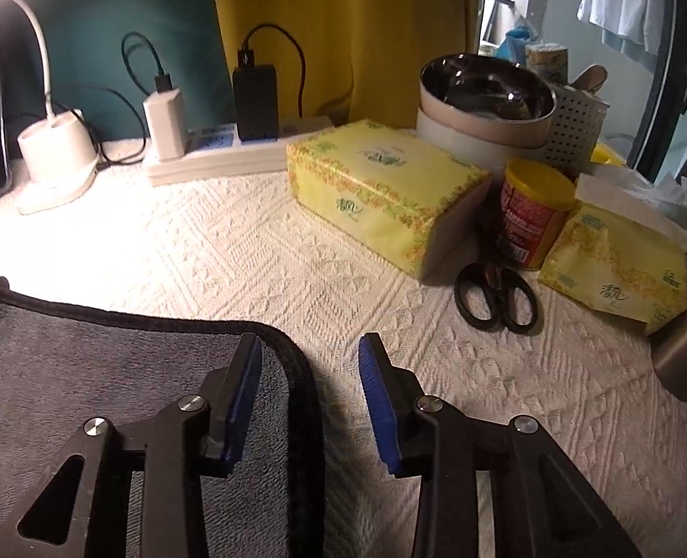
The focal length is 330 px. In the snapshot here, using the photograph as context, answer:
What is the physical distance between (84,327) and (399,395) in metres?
0.175

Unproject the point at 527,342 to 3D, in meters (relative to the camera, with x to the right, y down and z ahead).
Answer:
(0.112, 0.040, 0.174)

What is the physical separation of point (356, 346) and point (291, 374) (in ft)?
0.133

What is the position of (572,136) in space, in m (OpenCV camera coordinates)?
(0.233, -0.133, 0.245)

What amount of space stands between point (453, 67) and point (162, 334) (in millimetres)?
303

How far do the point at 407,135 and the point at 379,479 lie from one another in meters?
0.231

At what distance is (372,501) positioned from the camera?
117mm

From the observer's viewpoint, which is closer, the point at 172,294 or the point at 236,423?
the point at 236,423

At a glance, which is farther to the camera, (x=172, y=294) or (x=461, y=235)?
(x=461, y=235)

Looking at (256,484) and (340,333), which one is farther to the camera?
(340,333)

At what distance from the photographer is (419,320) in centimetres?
18.3

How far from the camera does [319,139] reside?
0.727 feet

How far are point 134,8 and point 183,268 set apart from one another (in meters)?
0.273

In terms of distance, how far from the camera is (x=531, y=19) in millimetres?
1253

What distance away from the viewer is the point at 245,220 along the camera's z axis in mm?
233

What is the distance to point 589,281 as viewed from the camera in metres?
0.173

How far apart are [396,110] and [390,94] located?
19 mm

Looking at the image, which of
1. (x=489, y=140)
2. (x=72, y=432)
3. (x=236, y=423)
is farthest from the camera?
(x=489, y=140)

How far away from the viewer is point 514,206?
0.196 meters

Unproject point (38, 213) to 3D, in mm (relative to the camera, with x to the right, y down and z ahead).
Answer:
(-307, -60, 219)

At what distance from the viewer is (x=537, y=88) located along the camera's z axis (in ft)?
0.706

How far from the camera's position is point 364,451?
0.133 m

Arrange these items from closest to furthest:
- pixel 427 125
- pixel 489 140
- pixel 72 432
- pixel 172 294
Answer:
pixel 72 432, pixel 172 294, pixel 489 140, pixel 427 125
